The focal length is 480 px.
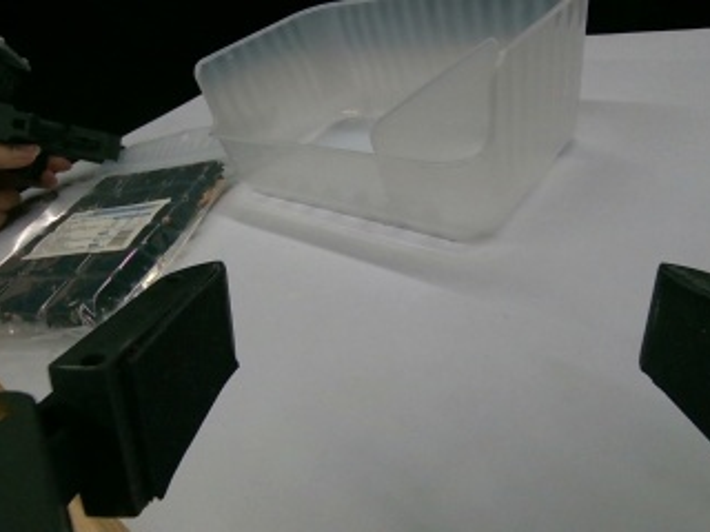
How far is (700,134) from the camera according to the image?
0.263 meters

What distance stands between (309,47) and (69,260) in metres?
0.238

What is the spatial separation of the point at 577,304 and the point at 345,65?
29.1 cm

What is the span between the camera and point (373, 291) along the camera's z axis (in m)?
0.242

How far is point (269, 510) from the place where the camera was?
17.1 cm

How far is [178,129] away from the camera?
55.4 cm

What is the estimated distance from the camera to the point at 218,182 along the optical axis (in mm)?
380

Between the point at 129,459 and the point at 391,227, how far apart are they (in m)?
0.224

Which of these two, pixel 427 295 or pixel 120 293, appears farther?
pixel 120 293

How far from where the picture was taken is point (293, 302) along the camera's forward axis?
0.255 m

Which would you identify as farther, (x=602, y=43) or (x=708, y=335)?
(x=602, y=43)

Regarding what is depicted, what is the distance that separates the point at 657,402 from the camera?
0.156 meters

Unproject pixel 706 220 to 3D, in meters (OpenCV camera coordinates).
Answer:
(0.164, -0.021, 0.211)

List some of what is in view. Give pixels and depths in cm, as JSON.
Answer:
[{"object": "bag", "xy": [92, 238], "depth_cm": 34.8}, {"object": "bin", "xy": [413, 123], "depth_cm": 26.4}]

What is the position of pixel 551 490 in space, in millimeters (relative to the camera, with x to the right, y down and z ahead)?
(62, 71, 146)

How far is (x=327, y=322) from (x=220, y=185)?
0.643 ft

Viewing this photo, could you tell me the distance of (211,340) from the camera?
0.088 metres

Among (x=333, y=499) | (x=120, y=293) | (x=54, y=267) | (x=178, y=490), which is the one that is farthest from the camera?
(x=54, y=267)
